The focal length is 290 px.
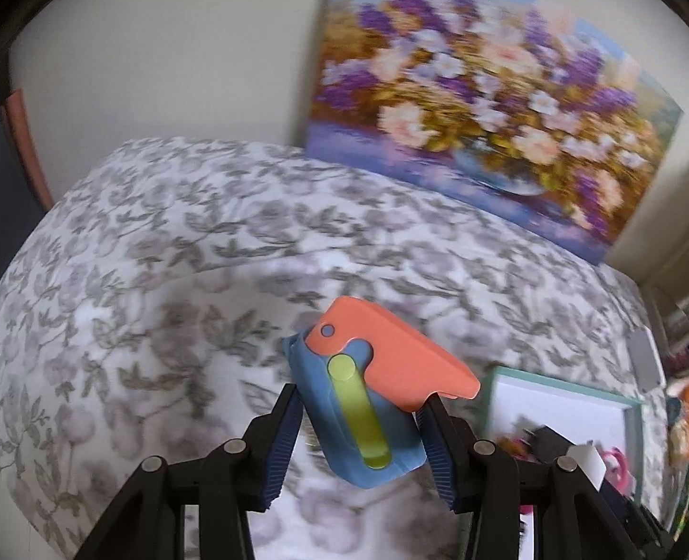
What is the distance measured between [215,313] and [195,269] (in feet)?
0.22

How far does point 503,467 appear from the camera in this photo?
0.190 ft

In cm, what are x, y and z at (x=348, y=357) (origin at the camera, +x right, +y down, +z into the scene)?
(0.1, 2.9, 10.6)

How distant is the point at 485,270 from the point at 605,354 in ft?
0.78

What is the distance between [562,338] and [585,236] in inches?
8.91

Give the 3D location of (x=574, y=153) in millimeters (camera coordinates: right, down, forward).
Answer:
(342, -207, 312)

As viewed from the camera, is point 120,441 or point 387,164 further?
point 387,164

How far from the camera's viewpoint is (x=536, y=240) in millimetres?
409

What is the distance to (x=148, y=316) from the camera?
0.26m

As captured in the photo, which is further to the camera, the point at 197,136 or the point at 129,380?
the point at 197,136

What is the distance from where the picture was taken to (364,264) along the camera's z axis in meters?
0.32

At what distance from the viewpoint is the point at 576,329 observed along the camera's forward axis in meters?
0.31

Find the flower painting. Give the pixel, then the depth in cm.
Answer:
(488, 97), 31.5 cm

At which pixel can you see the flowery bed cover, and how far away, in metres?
(136,264), 0.294 metres

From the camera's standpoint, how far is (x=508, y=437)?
0.22m

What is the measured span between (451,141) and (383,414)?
1.326 feet

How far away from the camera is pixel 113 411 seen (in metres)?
0.19

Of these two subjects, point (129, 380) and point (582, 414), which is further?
point (582, 414)

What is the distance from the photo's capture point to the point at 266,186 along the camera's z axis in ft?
1.31

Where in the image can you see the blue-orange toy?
(369, 392)
